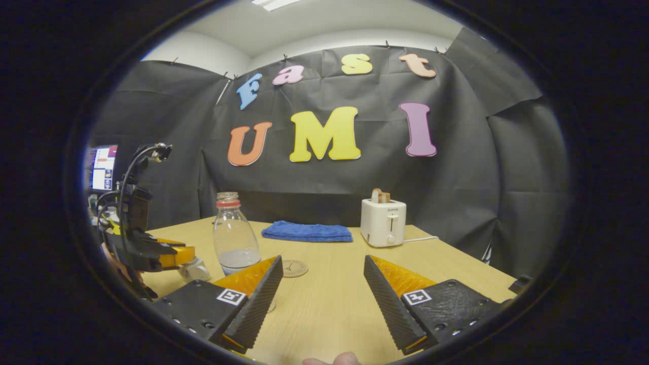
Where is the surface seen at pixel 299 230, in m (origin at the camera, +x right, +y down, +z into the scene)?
(-0.106, 0.201, 0.617)

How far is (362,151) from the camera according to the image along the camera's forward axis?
2.297 ft

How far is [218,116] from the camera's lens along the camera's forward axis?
3.449ft

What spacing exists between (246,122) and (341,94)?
2.191 feet

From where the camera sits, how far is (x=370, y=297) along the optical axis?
0.222 m

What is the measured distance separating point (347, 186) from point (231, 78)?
1.816 meters

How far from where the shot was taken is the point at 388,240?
452 mm

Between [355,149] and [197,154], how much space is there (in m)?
1.209

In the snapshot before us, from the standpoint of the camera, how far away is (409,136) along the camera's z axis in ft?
2.062

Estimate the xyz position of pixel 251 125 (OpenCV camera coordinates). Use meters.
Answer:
(-0.494, -0.456, 0.927)

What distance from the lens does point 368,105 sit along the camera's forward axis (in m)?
0.715

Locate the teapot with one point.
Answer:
[193,268]

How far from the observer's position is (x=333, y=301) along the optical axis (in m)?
0.220

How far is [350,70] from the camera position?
783 mm

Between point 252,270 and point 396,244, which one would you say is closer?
point 252,270

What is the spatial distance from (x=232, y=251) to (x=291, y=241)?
16.87 inches

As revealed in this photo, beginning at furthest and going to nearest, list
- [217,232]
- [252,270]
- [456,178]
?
[456,178] > [217,232] > [252,270]

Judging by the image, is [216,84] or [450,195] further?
[216,84]
